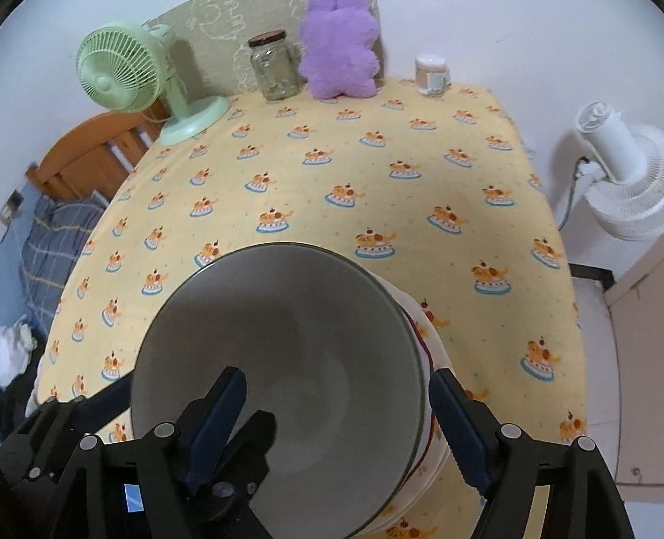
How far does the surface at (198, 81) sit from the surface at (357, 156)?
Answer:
50cm
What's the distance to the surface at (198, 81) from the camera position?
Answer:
53cm
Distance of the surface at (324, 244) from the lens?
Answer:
28cm
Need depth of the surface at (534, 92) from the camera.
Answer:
41cm
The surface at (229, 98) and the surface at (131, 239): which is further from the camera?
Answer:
The surface at (229, 98)
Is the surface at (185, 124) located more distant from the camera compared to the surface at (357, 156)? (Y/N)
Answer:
Y
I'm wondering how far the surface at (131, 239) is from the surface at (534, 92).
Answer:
80cm
